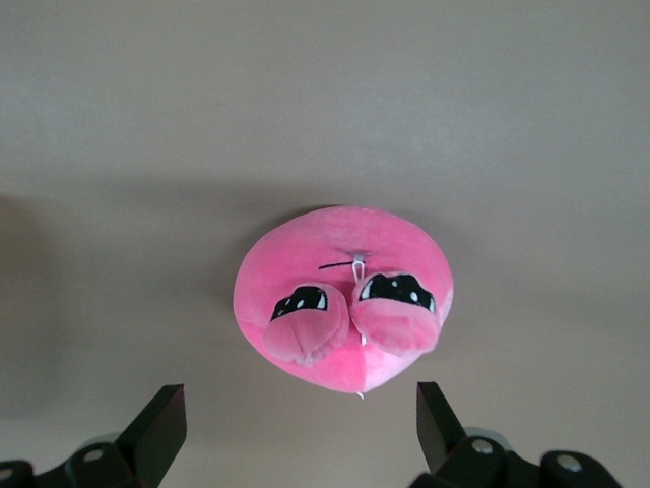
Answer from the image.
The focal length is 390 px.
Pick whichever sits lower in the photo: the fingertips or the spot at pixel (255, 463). The spot at pixel (255, 463)
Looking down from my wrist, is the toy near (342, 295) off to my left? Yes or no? No
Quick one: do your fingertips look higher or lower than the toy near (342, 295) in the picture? Lower
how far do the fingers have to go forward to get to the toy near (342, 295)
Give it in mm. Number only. 86
